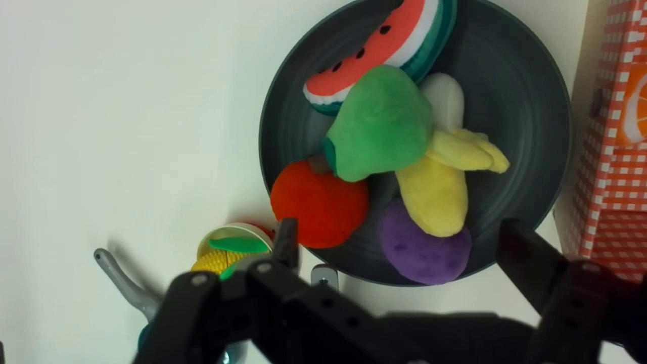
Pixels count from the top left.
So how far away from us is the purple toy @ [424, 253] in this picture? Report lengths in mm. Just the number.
296

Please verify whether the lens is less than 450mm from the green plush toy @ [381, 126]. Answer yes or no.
yes

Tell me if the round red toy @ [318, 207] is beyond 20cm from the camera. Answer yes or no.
yes

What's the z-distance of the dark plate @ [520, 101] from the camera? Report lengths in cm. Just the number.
30.2

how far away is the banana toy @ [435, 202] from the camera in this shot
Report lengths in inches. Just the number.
10.2

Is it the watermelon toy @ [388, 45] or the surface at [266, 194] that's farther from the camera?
surface at [266, 194]

